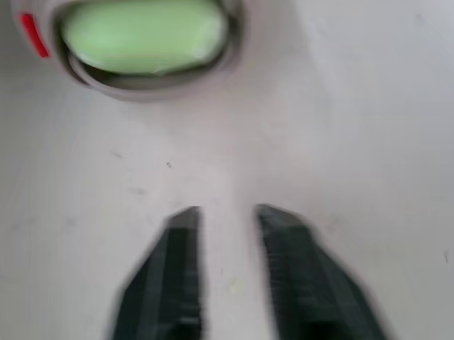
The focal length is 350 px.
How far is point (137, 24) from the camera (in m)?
0.099
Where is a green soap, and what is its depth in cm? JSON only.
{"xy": [145, 33], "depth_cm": 10.0}
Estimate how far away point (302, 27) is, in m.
0.161
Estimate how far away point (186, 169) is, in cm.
13.9
